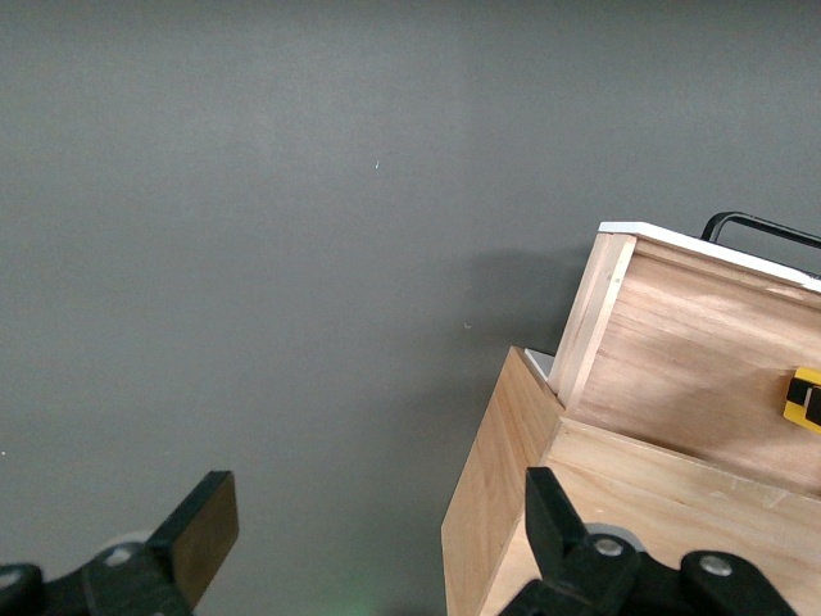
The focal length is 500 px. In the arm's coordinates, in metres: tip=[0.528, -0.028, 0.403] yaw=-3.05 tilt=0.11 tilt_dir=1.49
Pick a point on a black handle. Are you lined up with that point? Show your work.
Black handle: pixel (751, 221)
Spot straight below the gripper: (411, 298)
Offset right in the picture ≈ 0.282 m
Offset up in the picture ≈ 0.085 m
Picture right, in the arm's axes = (cos(yaw), sin(yaw)) = (cos(-3.05), sin(-3.05)) = (-0.996, -0.091)
Picture up, in the arm's axes = (-sin(yaw), cos(yaw)) = (0.091, -0.996)
Move = offset right × picture right + offset up × picture up = 0.282 × (-0.996, -0.091) + 0.085 × (0.091, -0.996) = (-0.273, -0.110) m
Goal = tip + move = (0.528, -0.028) + (-0.273, -0.110) = (0.255, -0.138) m
Distance to move = √((-0.273)² + (-0.110)²) = 0.294 m
Lined up (within 0.02 m)? 0.294 ≥ 0.02, so no
